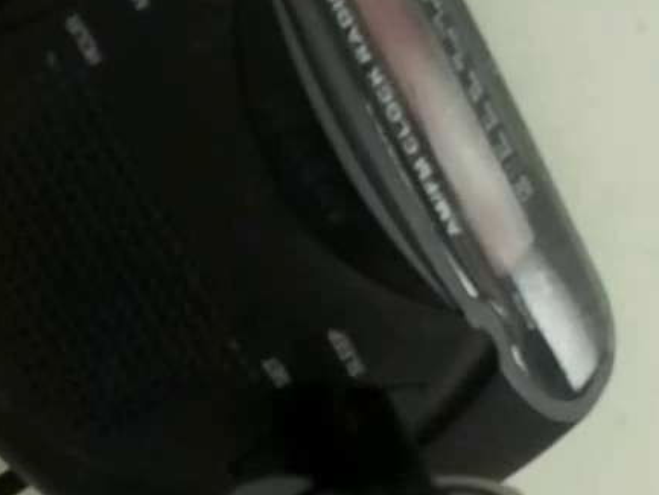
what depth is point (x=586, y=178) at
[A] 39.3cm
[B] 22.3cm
B
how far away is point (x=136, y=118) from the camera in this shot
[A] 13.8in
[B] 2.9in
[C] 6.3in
C
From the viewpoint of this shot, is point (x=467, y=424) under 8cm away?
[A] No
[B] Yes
A
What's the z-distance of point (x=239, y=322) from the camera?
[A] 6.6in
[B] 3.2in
A
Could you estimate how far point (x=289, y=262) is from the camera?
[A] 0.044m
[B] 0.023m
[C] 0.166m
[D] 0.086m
C
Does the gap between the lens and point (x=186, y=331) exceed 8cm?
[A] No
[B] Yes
B
